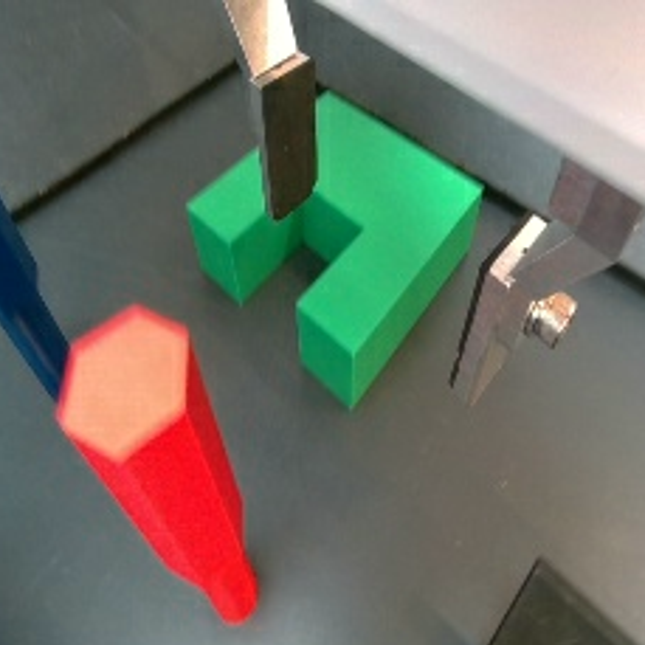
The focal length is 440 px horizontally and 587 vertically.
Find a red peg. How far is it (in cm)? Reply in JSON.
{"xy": [133, 401], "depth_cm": 7.3}
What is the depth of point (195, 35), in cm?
28.9
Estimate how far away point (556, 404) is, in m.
0.19
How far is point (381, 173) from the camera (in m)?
0.22
